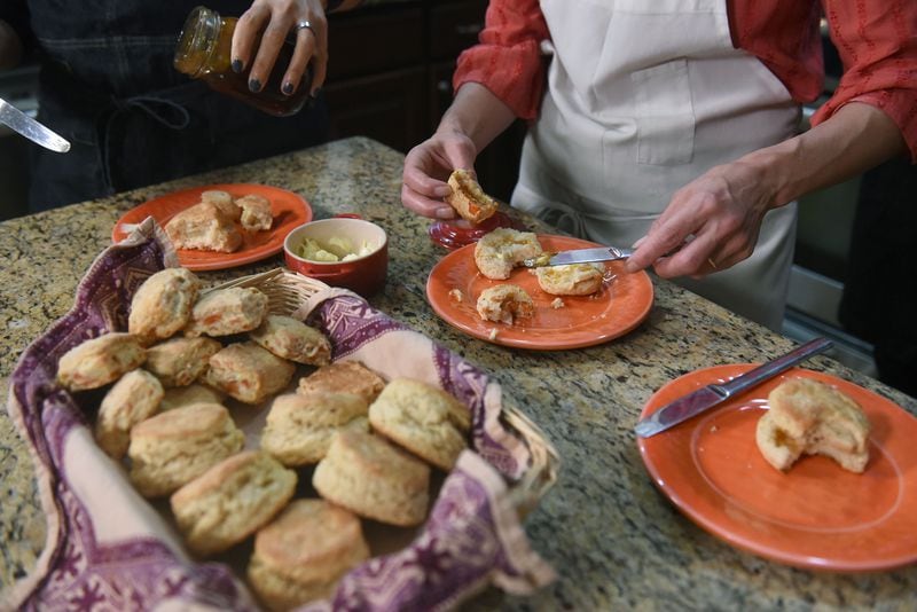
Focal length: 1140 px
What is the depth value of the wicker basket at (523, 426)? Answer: about 74.2 centimeters
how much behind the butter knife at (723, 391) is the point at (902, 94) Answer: about 14.9 centimeters
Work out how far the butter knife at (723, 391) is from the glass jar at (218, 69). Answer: about 56.3 centimeters
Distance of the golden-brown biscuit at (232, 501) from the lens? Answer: about 69.8 centimeters
